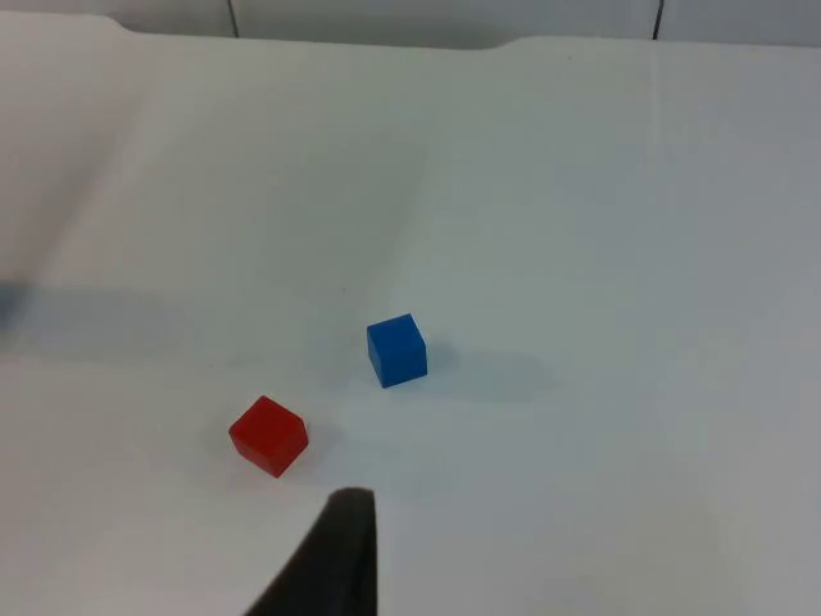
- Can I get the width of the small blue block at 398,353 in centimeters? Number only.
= 4
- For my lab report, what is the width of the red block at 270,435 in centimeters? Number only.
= 4
